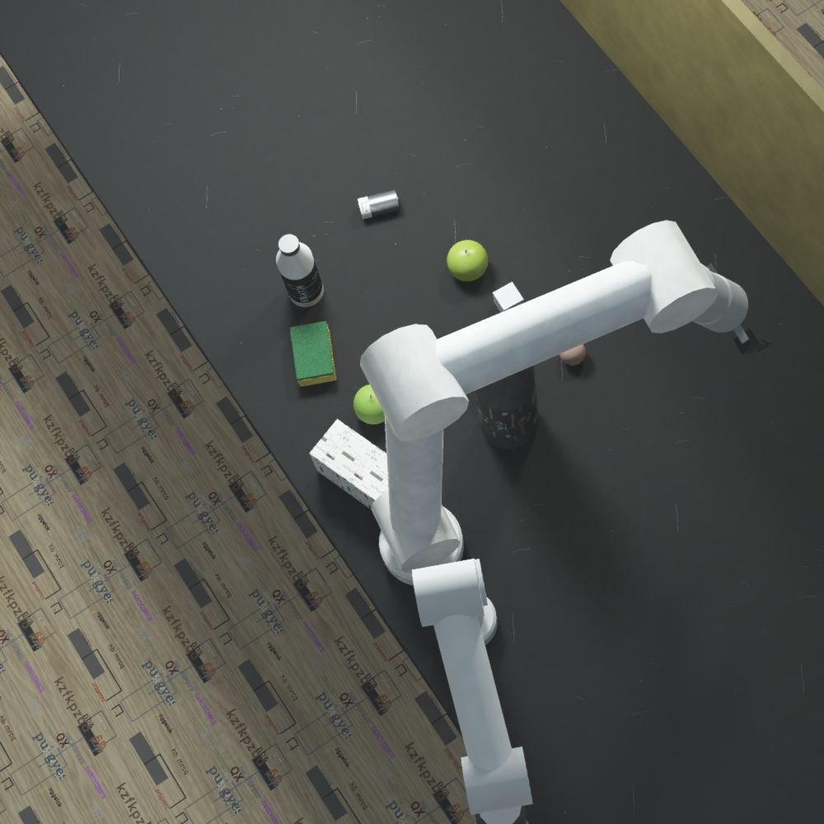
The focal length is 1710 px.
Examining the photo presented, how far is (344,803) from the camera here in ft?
10.55

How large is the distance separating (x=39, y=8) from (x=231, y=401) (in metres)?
0.95

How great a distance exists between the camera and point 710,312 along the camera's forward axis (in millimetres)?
2118

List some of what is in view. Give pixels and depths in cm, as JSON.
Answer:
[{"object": "ball", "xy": [573, 355], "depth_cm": 254.8}, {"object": "sponge", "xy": [312, 353], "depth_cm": 259.7}]

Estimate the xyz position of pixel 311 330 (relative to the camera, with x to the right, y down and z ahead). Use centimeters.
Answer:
(-15.5, -12.4, 261.1)

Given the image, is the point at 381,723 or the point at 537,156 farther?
the point at 381,723

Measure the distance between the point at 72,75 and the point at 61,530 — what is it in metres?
1.02

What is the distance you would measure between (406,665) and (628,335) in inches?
39.09

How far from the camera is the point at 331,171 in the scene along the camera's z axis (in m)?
2.74

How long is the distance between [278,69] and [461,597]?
129.4 cm

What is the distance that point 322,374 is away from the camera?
2.58 m

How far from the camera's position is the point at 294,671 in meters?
3.32

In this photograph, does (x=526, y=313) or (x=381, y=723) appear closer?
(x=526, y=313)

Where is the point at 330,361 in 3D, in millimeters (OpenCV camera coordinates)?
(-123, -77, 2590)

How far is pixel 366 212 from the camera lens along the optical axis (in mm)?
2682

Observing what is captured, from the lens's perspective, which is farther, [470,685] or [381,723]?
[381,723]

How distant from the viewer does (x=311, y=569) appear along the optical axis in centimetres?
338.9

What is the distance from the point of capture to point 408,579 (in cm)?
245.4
